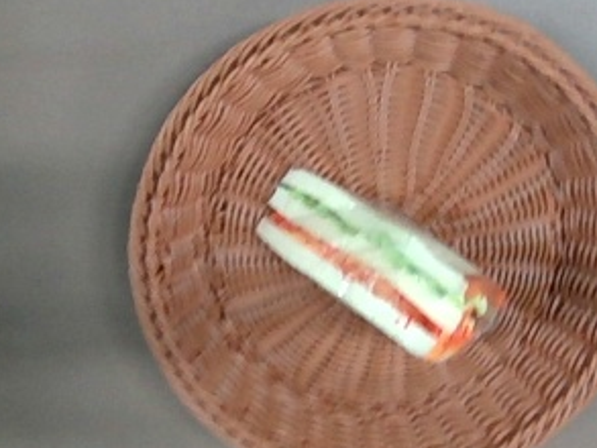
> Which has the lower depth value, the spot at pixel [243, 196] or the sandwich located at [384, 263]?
the sandwich located at [384, 263]
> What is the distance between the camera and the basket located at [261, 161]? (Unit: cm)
47.3 centimeters
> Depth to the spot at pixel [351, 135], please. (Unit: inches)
18.5 inches
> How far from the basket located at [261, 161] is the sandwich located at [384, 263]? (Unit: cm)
11.5 centimeters
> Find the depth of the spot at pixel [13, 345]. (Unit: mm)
520 millimeters
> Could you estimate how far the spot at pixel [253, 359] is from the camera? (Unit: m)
0.501 meters
